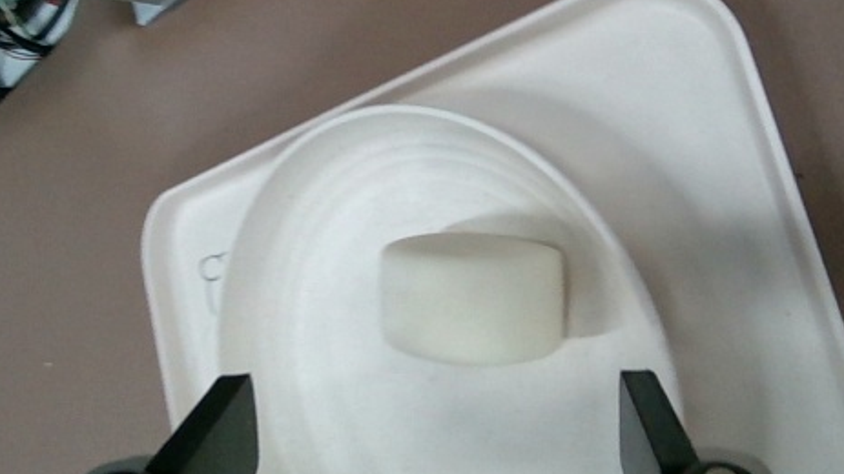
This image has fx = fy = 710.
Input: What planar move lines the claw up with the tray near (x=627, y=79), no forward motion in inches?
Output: Right: 2.3 inches, then up: 2.8 inches
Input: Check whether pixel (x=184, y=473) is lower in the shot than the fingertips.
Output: Yes
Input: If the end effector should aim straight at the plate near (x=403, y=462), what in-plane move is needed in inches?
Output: Left: 0.8 inches, then down: 3.2 inches
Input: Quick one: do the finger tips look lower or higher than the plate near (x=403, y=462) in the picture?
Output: Higher
